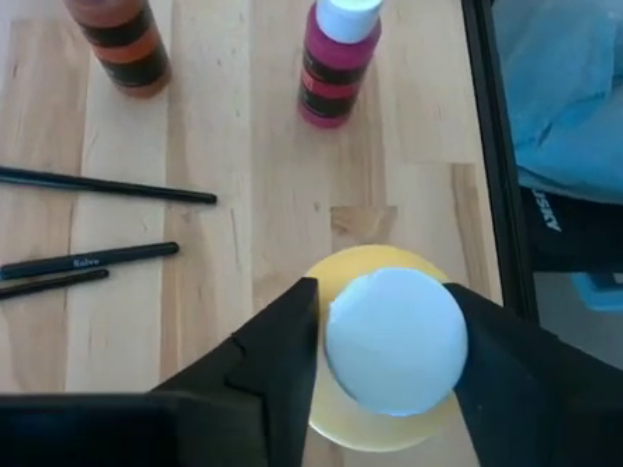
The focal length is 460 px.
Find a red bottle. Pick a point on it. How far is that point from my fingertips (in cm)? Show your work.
Where the fingertips would meet: at (380, 300), depth ≈ 11.0 cm
Red bottle: at (342, 35), depth ≈ 18.8 cm
Forward = object depth - fingertip depth = 18.8 - 11.0 = 7.8 cm
Right of the fingertips ≈ -0.9 cm
Down from the fingertips ≈ -9.6 cm
Distance = √(forward² + right² + down²) = √(7.8² + (-0.9)² + (-9.6)²) = 12.4 cm
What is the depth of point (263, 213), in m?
0.253
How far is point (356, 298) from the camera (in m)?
0.088
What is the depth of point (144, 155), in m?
0.251
